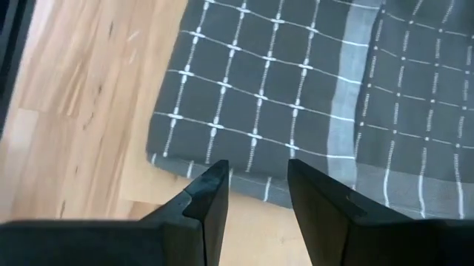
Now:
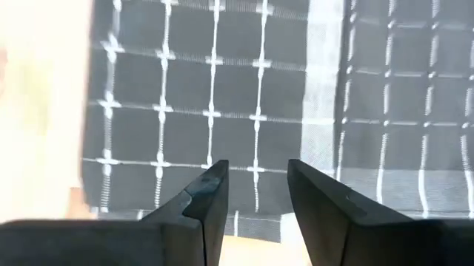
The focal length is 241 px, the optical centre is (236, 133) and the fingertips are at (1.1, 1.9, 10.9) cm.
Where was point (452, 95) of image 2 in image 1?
[449, 120]
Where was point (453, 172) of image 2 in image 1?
[446, 182]
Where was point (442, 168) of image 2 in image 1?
[437, 177]
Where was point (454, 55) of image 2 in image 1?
[451, 88]
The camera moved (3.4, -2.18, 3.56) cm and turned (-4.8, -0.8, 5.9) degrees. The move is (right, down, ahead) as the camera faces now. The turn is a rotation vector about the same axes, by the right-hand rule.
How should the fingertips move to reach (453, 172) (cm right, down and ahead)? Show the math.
Same point in image 1: (446, 182)
Lens distortion: small
With the camera's turn undone = (446, 182) rotated by (4.8, 0.8, -5.9) degrees = (453, 140)
Disparity in y = 140 − 172 = -32 px
Pixels from centre = 140 − 133 = 7 px
Depth = (focal length × move down − pixels from centre × move ahead) / disparity = (241 × (-2.18) − 7 × 3.56) / (-32) = (-525.38 − 24.92) / (-32) = -550.3 / (-32) = 17.2 cm
Right of the camera ≈ 15.8 cm
Down from the camera ≈ 2.8 cm
Offset = (right, down, depth) − fingertips = (15.8, 2.8, 17.2) − (1.1, 1.9, 10.9) = (14.7, 0.9, 6.3) cm
Would the fingertips close on that exact spot? no
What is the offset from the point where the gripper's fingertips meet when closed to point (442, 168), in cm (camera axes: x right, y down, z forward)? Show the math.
Same point in image 1: (437, 177)
Lens distortion: small
With the camera's turn undone = (437, 177) rotated by (4.8, 0.8, -5.9) degrees = (444, 136)
Disparity in y = 136 − 168 = -32 px
Pixels from centre = 136 − 133 = 3 px
Depth = (focal length × move down − pixels from centre × move ahead) / disparity = (241 × (-2.18) − 3 × 3.56) / (-32) = (-525.38 − 10.68) / (-32) = -536.06 / (-32) = 16.8 cm
Right of the camera ≈ 14.6 cm
Down from the camera ≈ 2.5 cm
Offset = (right, down, depth) − fingertips = (14.6, 2.5, 16.8) − (1.1, 1.9, 10.9) = (13.5, 0.6, 5.9) cm
Would the fingertips close on that exact spot? no
